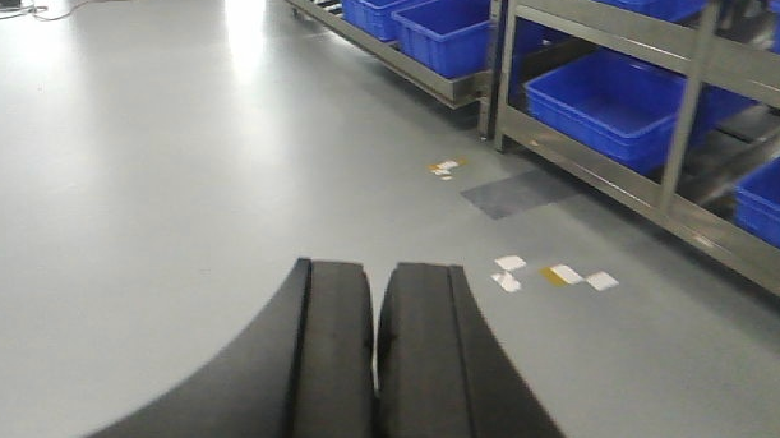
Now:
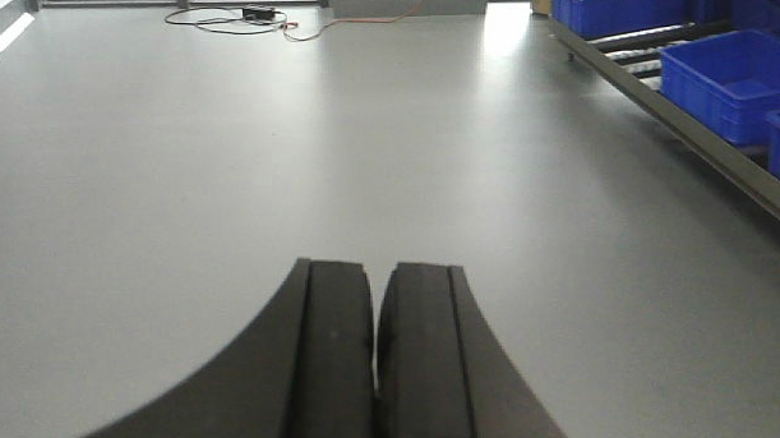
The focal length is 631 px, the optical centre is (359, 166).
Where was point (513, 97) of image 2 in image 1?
hidden
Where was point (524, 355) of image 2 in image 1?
[514, 336]
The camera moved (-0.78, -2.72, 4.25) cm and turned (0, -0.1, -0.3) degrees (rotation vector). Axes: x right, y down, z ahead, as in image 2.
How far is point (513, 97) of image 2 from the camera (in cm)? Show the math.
Same point in image 1: hidden, so can't triangulate
Depth by eye ≈ 260.2 cm
